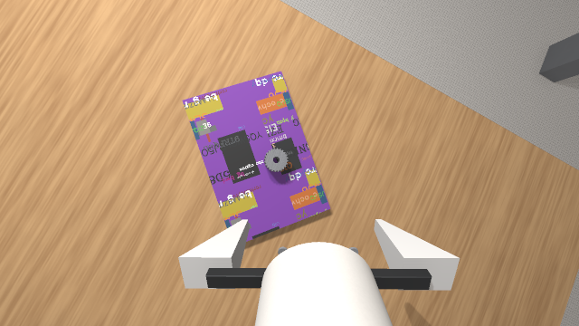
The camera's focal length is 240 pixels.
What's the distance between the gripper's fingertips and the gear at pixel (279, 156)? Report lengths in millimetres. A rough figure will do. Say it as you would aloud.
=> one hundred thirteen millimetres
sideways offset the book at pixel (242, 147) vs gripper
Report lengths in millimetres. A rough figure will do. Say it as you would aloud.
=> seventy-five millimetres to the left
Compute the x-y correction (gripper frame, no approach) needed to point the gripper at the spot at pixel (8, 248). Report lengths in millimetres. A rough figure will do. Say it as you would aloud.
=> three hundred sixteen millimetres to the left / seventy-three millimetres down
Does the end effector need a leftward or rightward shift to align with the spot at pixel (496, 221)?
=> right
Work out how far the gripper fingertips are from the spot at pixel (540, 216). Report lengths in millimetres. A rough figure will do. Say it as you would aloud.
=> three hundred seventy-nine millimetres
